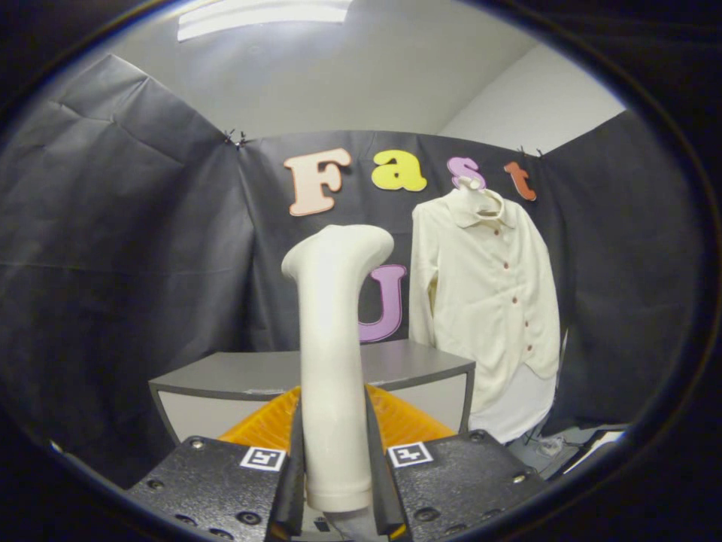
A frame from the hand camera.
What is the direct line distance between the white garment steamer seen at (x=335, y=354) and the spot at pixel (x=390, y=327)? A rough figure will do. Answer: Roughly 29in.
How far is the grey table seen at (x=407, y=366) from me, looking through this camera? A rough figure will do. Answer: 15in.
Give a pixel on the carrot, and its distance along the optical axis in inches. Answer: There isn't a carrot in this view.
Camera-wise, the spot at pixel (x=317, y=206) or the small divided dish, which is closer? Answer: I can't find the small divided dish in this picture.
